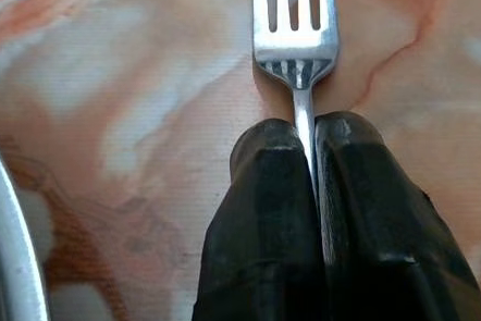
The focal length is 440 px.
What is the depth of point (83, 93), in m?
0.12
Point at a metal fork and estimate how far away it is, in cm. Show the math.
Pixel: (298, 57)
Edge pixels: (254, 54), (337, 52)
Size in pixels = √((337 - 254)² + (54 - 52)²) = 83 px
Real size ≈ 2.3 cm
Depth = focal length · real size / size in pixels = 440 · 2.3 / 83 = 12.2 cm
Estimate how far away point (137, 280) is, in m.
0.09
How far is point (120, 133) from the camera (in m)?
0.11
